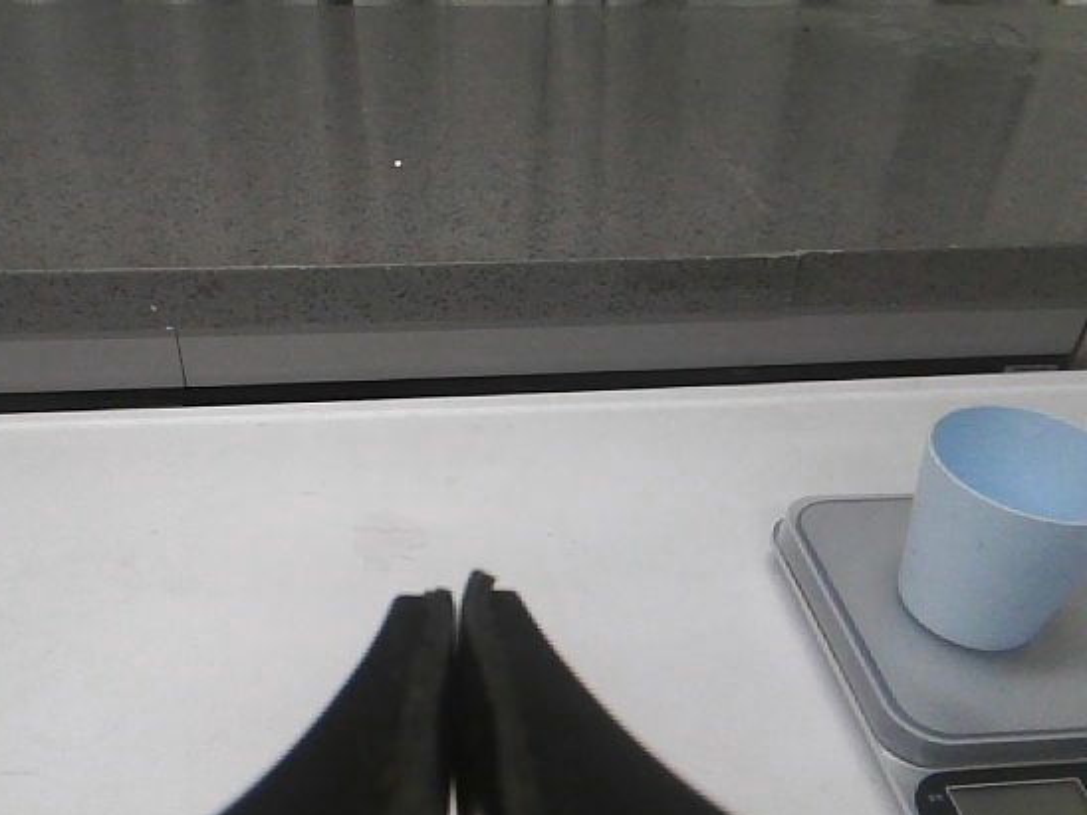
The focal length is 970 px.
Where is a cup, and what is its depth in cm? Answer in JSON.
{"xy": [996, 536], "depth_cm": 36.8}
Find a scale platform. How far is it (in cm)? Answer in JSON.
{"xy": [974, 732], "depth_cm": 37.8}
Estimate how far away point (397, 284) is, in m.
0.564
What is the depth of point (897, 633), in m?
0.418
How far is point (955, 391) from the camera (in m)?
0.638
